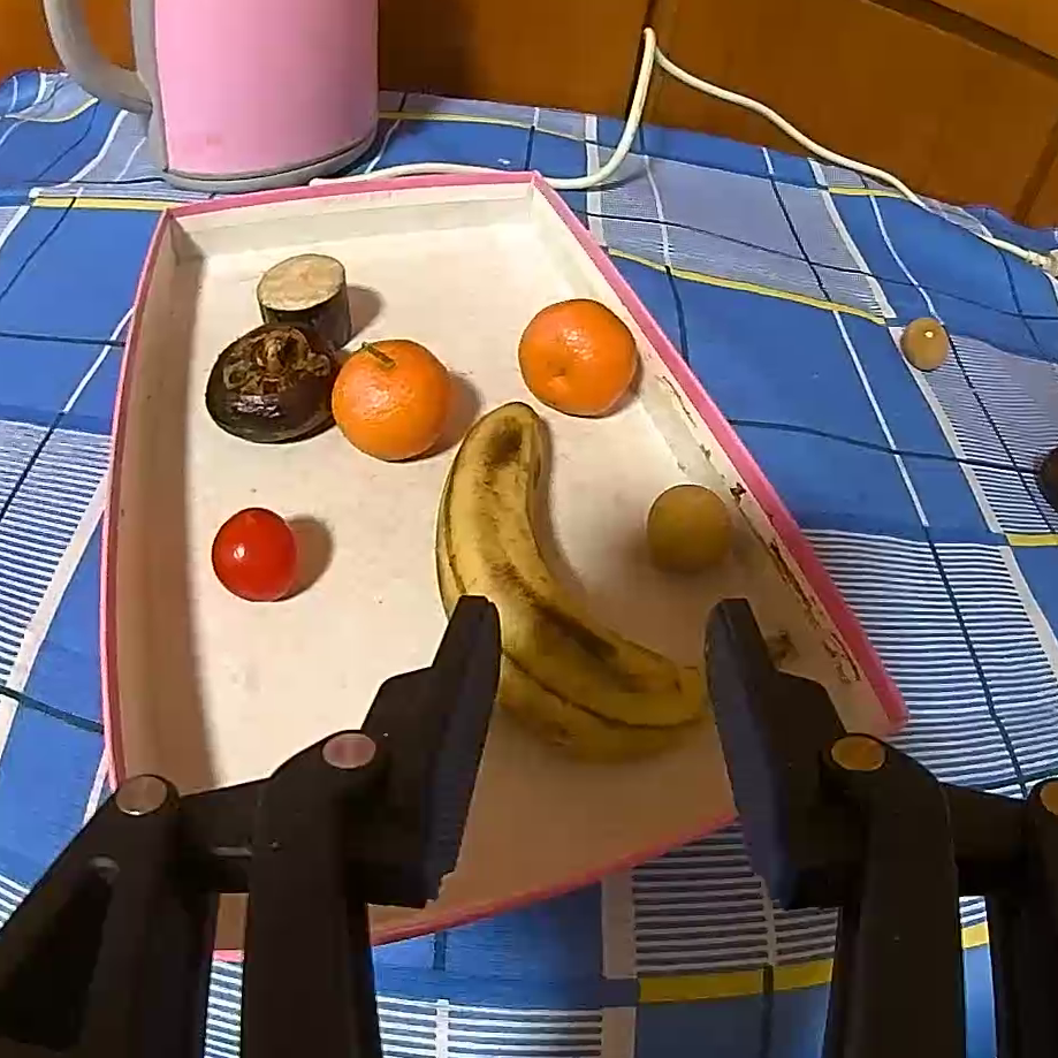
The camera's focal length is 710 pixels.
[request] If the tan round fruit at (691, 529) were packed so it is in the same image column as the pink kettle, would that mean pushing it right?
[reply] no
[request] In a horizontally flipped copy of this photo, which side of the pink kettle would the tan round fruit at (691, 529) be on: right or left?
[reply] left
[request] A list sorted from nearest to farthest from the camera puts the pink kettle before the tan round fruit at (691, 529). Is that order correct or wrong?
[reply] wrong
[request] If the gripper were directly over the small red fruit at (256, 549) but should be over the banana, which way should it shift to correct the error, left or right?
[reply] right
